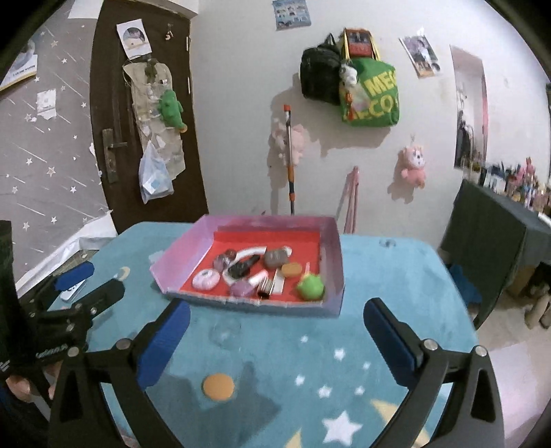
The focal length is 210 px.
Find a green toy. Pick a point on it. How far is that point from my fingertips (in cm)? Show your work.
Where the fingertips would meet: pixel (278, 297), depth ≈ 12.9 cm
Green toy: pixel (311, 288), depth ≈ 31.9 cm
Ahead = object depth - fingertip depth = 31.9 - 12.9 = 19.0 cm
Right of the fingertips ≈ 5.3 cm
Down from the fingertips ≈ 4.0 cm
Straight-line distance = √(ahead² + right² + down²) = √(19.0² + 5.3² + 4.0²) = 20.1 cm
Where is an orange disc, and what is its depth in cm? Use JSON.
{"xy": [218, 387], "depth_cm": 19.6}
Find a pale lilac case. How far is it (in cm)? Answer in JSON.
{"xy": [206, 278], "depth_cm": 35.4}
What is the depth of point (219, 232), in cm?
50.3
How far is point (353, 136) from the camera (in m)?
1.07
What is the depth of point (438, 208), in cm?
110.8
